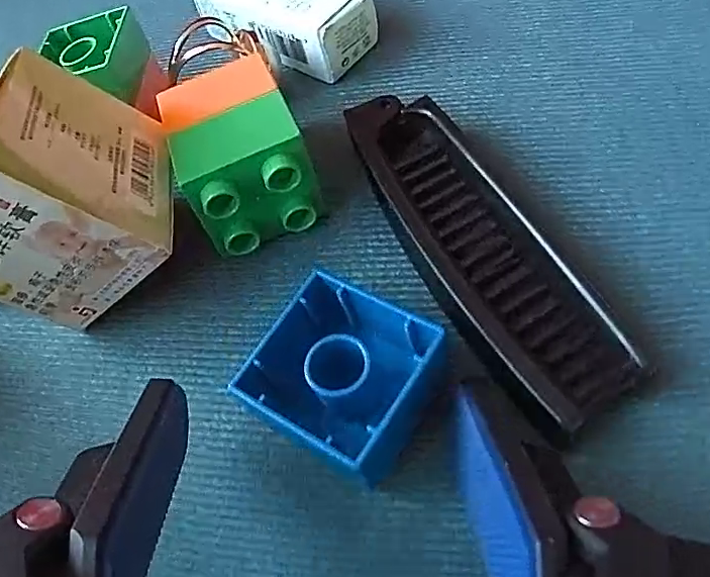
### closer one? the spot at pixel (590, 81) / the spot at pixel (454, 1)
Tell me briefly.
The spot at pixel (590, 81) is closest.

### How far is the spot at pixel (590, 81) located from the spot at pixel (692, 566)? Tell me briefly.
144 mm

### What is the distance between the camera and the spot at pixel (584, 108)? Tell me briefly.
I'd estimate 166 mm.

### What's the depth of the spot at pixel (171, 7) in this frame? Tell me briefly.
The depth is 240 mm.

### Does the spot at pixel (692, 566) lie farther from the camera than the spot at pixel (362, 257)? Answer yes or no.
no

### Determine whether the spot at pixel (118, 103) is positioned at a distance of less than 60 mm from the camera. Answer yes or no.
no

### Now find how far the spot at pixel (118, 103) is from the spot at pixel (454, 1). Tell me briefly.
126 mm or so.

